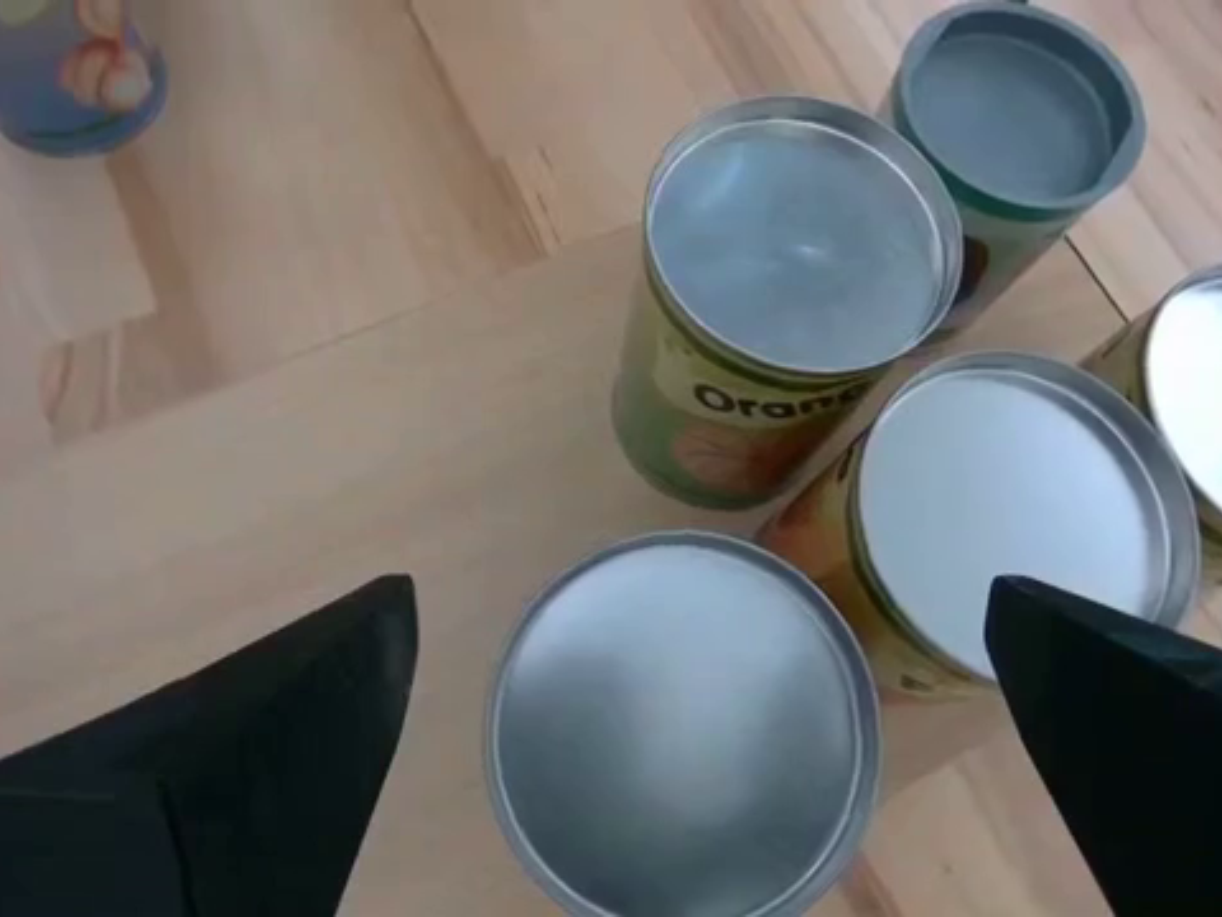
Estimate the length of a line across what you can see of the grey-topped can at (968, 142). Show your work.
Physical size ≈ 5.9 cm
Edges: (899, 68), (1057, 238)
Size in the image = √((1057 - 899)² + (238 - 68)²) = 232 px
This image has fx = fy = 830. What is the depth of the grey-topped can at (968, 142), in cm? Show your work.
Distance = focal length · physical size / size in the image = 830 · 5.9 / 232 = 21.1 cm
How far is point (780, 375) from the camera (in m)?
0.167
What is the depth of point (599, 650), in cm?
14.0
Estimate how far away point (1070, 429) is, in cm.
16.5
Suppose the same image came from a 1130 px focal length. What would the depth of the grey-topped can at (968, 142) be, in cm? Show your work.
Distance = focal length · physical size / size in the image = 1130 · 5.9 / 232 = 28.7 cm
